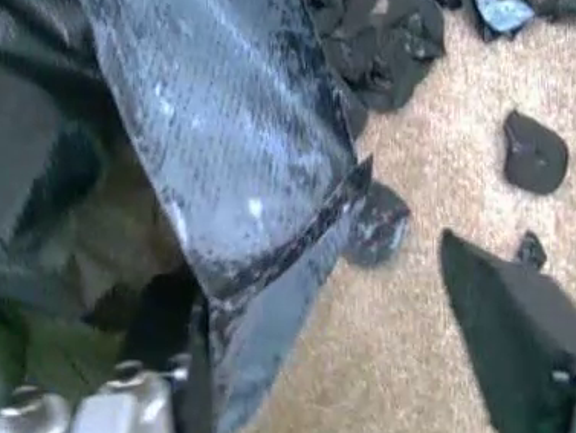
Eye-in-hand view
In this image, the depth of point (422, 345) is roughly 16.6 inches.
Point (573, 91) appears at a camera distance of 20.4 inches.
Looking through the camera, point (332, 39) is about 20.3 inches away.
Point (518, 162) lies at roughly 19.1 inches from the camera.
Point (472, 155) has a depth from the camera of 19.4 inches.
